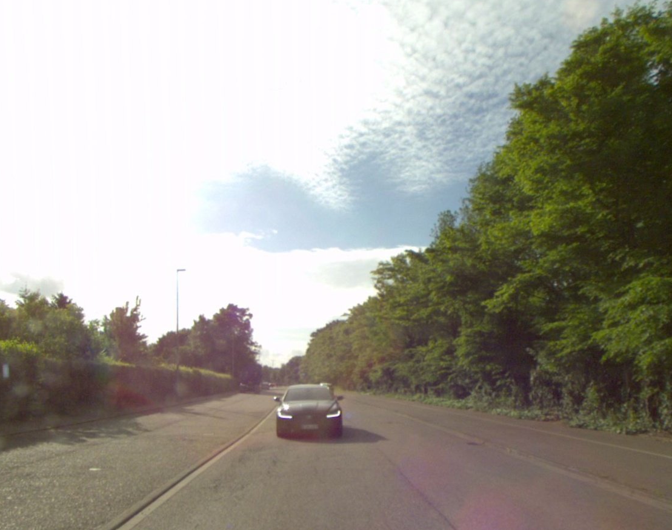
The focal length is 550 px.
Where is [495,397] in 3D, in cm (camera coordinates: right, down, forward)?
(791, 663, 2706)

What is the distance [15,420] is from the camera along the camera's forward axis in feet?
51.3

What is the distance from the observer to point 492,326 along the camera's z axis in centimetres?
2902

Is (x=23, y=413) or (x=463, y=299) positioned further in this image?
(x=463, y=299)

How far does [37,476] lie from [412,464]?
630cm

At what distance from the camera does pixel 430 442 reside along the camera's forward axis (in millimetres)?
12918

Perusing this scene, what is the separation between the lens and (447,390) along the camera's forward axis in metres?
34.4

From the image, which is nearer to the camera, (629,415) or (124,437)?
(124,437)

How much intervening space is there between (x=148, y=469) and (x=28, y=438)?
5.78 meters

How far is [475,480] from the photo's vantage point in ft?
26.0

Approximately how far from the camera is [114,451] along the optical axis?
457 inches

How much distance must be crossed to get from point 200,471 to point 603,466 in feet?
23.5

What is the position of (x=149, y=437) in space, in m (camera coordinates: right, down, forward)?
(-5.32, 4.85, 14.82)

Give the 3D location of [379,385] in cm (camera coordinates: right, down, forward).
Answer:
(489, 1408, 6301)

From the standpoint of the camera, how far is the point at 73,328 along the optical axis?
20.9 meters

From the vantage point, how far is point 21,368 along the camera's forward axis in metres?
15.8

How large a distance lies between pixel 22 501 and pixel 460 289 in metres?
21.7

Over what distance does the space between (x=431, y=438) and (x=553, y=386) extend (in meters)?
11.3

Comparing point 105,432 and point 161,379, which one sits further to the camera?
point 161,379

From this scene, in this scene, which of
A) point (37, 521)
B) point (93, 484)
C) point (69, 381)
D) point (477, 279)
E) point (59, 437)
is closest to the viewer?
point (37, 521)

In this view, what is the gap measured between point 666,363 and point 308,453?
962 cm

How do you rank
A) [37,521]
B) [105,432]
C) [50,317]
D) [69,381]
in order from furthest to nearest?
[50,317]
[69,381]
[105,432]
[37,521]

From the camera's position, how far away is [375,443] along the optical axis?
12.4 metres
